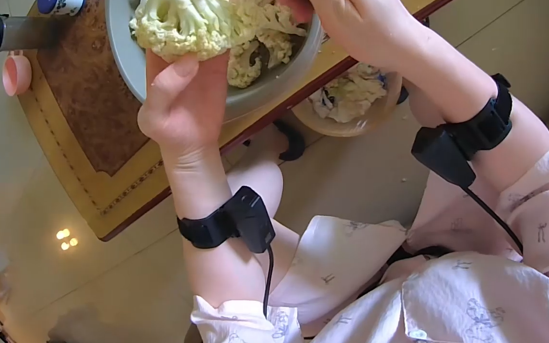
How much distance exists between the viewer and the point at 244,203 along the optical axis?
267 mm

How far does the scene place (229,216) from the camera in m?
0.280

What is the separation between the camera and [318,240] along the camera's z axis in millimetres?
442

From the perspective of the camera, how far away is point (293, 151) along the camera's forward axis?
2.581 ft

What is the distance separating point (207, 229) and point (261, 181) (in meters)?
0.250

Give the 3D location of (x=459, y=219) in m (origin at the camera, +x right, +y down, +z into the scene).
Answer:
(0.246, 0.073, 0.337)

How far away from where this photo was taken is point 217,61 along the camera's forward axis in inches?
9.52

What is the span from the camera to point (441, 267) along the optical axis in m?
0.254

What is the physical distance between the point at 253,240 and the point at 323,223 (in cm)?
19.3

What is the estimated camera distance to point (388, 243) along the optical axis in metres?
0.422

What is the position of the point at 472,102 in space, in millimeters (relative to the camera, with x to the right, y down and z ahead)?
(156, -50, 189)

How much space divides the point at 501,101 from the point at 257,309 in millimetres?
340

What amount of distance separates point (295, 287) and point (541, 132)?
0.355 meters

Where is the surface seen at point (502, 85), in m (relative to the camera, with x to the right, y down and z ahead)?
(0.201, -0.069, 0.194)

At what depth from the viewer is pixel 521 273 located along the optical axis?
0.170m

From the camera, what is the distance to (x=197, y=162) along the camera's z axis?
26.4 centimetres
